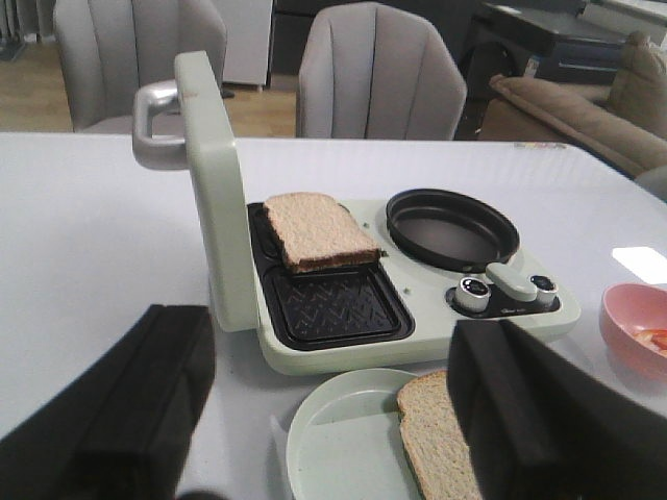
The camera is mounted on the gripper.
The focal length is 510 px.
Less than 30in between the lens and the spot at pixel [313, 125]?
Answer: nope
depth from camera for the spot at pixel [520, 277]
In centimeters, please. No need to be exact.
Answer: 52cm
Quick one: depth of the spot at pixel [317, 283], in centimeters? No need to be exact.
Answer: 52cm
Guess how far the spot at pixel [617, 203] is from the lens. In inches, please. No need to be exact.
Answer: 37in
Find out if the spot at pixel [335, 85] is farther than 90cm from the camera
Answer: yep
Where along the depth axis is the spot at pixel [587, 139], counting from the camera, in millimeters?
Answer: 1597mm
